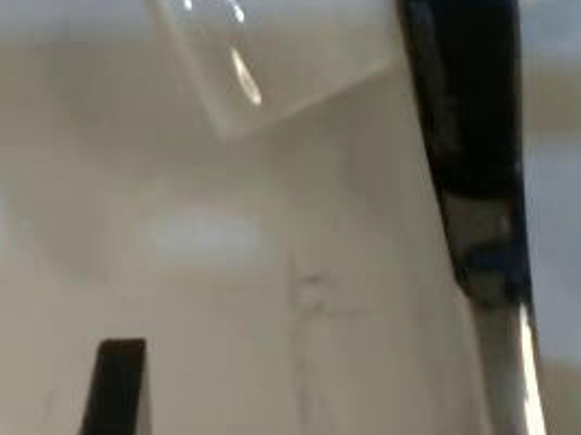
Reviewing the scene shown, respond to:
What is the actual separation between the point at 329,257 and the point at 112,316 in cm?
3.9

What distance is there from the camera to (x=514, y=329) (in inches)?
8.56

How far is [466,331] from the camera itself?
0.722 feet

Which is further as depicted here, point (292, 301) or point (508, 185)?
point (292, 301)

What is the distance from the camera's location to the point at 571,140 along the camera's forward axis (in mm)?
212

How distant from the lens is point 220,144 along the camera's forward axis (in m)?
0.219

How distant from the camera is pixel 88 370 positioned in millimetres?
230

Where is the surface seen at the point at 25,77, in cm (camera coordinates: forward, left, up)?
(22.1, 4.5, 2.4)

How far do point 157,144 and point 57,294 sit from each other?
32 millimetres

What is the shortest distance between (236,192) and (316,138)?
0.017m

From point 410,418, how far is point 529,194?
0.043m

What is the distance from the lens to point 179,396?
0.229 metres

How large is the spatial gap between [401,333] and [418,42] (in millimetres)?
53

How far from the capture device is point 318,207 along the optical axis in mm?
219

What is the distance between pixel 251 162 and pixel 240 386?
0.128ft

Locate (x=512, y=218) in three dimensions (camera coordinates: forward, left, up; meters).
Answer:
(0.206, -0.034, 0.000)

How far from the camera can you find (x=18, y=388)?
232 mm

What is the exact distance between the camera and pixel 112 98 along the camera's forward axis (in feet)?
0.722

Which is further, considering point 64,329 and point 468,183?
point 64,329

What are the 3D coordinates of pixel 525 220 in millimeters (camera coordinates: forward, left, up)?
(208, -36, 0)
